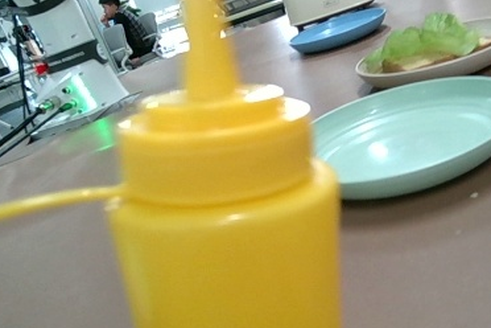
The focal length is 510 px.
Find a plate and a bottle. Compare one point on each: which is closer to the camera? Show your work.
Plate: at (401, 140), depth ≈ 43.3 cm
Bottle: at (226, 210), depth ≈ 8.5 cm
Depths: 8.5 < 43.3
Answer: bottle
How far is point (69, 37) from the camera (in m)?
1.11
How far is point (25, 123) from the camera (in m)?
1.08
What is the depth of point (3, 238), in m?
0.56
